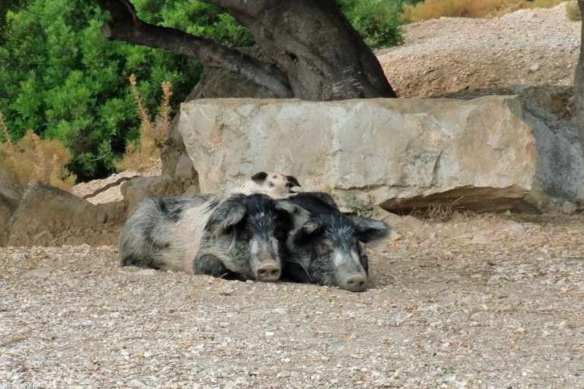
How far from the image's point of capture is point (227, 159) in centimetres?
1753

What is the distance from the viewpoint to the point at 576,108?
15.3 meters

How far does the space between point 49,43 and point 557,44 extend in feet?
33.2

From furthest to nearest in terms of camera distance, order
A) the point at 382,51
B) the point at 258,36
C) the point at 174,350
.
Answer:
1. the point at 382,51
2. the point at 258,36
3. the point at 174,350

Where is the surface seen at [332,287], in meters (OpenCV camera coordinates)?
(0.27, 0.63, 11.80)

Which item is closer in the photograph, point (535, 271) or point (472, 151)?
point (535, 271)

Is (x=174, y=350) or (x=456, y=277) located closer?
(x=174, y=350)

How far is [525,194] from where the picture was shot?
1663 cm

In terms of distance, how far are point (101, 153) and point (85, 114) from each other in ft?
2.68

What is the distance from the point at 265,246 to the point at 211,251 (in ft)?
2.09

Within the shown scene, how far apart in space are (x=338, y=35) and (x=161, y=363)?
1079cm

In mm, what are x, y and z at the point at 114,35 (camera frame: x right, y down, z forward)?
(-2067, -1848, 20269)

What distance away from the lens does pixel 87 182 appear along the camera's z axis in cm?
3059

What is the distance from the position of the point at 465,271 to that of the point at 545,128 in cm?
670

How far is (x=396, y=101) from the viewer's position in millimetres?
16783

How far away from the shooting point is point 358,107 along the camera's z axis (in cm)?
1670

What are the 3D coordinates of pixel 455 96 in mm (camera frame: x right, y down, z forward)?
(2070, -1239, 22003)

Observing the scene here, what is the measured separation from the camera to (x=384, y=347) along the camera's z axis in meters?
9.01

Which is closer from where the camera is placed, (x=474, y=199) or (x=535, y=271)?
(x=535, y=271)

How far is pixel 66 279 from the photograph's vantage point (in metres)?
12.3

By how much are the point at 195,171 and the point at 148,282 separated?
1001 centimetres

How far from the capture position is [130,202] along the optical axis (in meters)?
20.8

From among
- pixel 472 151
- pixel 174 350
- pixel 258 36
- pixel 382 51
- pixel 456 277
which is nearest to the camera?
pixel 174 350
